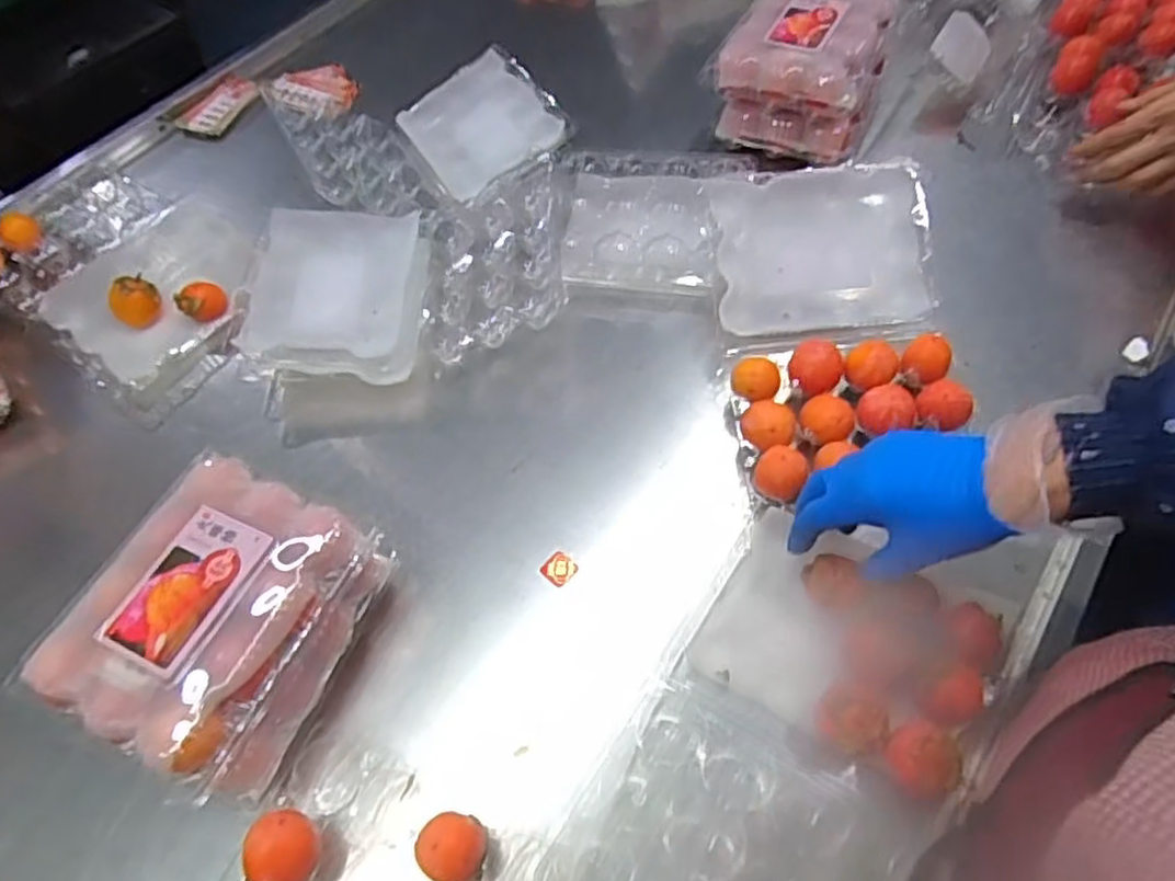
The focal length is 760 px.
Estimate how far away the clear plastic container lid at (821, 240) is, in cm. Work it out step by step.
Edge pixels: (716, 253), (930, 253)
Physical span ≈ 19.2 cm
Apparent span = 930 − 716 = 214 px
Distance from the camera = focal length × physical span / apparent span = 760 × 19.2 / 214 = 68.2 cm
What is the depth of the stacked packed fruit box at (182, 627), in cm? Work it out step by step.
Edge pixels: (284, 483), (125, 751)
Physical span ≈ 21.3 cm
Apparent span = √((284 − 125)² + (751 − 483)²) = 312 px
Distance from the camera = focal length × physical span / apparent span = 760 × 21.3 / 312 = 51.9 cm
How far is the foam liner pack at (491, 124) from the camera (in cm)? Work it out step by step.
Edge pixels: (435, 179), (554, 98)
Physical span ≈ 16.0 cm
Apparent span = √((554 − 435)² + (179 − 98)²) = 144 px
Distance from the camera = focal length × physical span / apparent span = 760 × 16.0 / 144 = 84.4 cm
